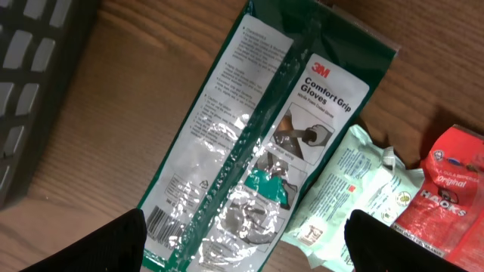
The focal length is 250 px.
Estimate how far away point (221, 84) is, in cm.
22.0
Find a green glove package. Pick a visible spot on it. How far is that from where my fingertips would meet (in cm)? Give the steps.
Where the fingertips would meet: at (241, 223), depth ~ 9.5 cm
Green glove package: at (301, 64), depth ~ 21.1 cm
Forward = object depth - fingertip depth = 21.1 - 9.5 = 11.6 cm
Right of the fingertips ~ 5.0 cm
Down from the fingertips ~ -9.6 cm
Total distance = sqrt(forward**2 + right**2 + down**2) = sqrt(11.6**2 + 5.0**2 + (-9.6)**2) = 15.9 cm
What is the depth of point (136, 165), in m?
0.24
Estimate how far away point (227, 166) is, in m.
0.23
